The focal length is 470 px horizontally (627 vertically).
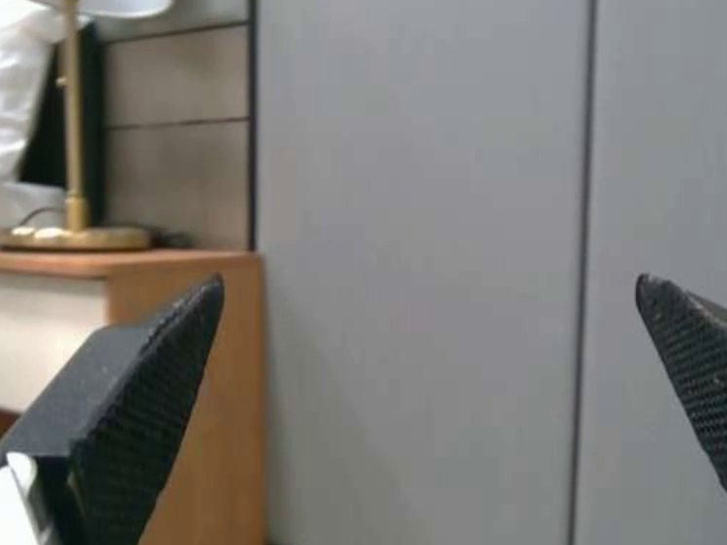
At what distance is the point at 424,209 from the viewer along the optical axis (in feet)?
2.54

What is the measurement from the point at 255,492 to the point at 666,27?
889mm

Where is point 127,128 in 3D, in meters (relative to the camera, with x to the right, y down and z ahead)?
(-0.497, -0.229, 1.028)

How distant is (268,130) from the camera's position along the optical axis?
0.88m

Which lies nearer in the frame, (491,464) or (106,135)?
(491,464)

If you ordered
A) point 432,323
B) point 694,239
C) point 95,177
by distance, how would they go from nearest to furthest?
point 694,239
point 432,323
point 95,177

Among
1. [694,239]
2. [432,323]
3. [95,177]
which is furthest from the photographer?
[95,177]

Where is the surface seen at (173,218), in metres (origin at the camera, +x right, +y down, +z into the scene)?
(-0.392, -0.084, 1.000)

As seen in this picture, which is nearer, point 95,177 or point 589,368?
point 589,368

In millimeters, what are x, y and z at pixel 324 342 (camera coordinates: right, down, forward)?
(-71, 98, 883)

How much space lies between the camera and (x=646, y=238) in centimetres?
64.0

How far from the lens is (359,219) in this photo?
0.82 meters

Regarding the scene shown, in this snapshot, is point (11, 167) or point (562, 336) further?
point (11, 167)

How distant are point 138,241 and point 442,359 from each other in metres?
0.56

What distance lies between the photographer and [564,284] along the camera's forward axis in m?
0.69

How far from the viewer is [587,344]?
2.266ft

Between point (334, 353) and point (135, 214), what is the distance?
511 mm

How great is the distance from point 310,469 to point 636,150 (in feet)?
2.31

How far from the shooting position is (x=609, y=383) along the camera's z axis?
0.68 metres

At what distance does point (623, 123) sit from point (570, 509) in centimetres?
45.2

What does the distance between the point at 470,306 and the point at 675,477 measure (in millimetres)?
351

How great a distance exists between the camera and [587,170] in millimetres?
662

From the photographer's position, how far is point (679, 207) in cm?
61.7
